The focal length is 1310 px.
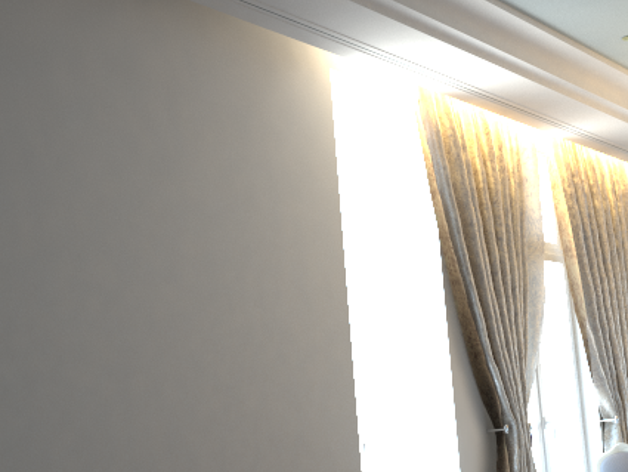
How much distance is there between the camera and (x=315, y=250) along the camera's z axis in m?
8.80

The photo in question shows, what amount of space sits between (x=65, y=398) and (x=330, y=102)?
131 inches

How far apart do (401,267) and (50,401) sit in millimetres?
4284

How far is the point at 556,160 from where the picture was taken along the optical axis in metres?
12.3

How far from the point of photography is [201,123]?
8.01m

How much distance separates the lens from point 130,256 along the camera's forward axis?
24.0 feet

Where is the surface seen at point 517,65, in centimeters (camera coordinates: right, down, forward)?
(153, -127, 974)

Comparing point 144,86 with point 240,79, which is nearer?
point 144,86

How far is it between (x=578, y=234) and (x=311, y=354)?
14.7ft

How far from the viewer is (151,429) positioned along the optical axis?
7.23m

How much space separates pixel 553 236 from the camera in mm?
12645

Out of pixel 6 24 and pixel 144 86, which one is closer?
pixel 6 24

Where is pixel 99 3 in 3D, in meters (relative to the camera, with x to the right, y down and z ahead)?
(-1.18, -1.29, 7.43)

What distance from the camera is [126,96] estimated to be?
24.6ft

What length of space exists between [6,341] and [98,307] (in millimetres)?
661

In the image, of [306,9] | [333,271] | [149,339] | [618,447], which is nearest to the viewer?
[149,339]

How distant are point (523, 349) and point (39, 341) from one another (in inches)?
201

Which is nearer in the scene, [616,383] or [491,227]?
[491,227]

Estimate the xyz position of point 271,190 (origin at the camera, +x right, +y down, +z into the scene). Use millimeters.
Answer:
(-271, -295, 8499)

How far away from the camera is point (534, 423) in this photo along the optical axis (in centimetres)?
1159

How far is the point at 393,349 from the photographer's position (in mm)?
10386

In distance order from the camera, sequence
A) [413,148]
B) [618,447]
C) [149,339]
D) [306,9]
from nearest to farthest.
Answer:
[149,339]
[306,9]
[413,148]
[618,447]

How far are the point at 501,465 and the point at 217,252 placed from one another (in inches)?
140
